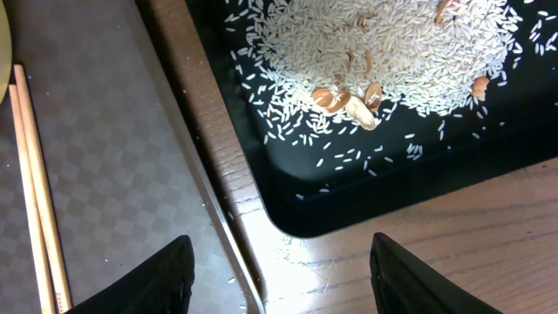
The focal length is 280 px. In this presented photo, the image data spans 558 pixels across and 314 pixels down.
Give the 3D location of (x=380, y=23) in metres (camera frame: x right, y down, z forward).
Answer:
(0.067, -0.085, 0.182)

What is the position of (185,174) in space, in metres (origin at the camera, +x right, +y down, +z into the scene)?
(-0.066, 0.014, 0.205)

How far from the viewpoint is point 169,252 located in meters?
0.08

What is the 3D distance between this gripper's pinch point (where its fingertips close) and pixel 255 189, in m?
0.12

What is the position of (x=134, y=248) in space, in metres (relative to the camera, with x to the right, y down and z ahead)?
(-0.109, 0.071, 0.215)

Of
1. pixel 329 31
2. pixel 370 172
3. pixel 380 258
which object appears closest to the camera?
pixel 380 258

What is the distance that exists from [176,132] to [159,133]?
1.2 centimetres

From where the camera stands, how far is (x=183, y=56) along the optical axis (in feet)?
0.63

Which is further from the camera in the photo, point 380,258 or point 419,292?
point 380,258

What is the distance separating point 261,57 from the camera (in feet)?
0.62

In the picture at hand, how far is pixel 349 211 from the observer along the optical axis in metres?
0.18

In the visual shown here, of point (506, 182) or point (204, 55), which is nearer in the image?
point (204, 55)

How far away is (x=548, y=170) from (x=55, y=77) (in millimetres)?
361

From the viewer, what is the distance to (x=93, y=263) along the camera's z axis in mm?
218

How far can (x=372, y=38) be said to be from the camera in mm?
183

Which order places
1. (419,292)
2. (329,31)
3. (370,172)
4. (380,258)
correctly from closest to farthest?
(419,292), (380,258), (329,31), (370,172)

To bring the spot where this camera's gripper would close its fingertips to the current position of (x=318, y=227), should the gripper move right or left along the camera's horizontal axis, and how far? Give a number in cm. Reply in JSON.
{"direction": "right", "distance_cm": 2.7}

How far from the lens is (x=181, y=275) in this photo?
0.09 m

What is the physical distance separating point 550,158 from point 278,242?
0.589 feet

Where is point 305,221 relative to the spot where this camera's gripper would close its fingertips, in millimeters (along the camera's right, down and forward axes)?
(20, 9, 94)

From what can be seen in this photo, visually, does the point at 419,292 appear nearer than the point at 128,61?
Yes

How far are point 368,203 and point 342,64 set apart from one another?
9.3cm

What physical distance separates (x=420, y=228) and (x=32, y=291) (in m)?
0.31

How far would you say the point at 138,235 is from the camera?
21.3 cm

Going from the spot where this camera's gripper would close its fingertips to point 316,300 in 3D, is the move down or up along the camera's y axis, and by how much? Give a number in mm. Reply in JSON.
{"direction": "down", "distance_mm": 83}

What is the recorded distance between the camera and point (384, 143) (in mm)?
201

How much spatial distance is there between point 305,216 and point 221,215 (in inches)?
2.46
